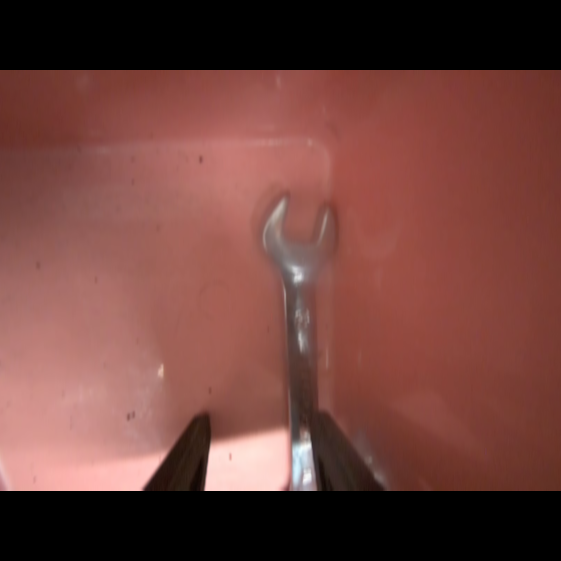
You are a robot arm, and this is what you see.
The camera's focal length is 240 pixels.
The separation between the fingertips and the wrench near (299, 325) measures 37mm.
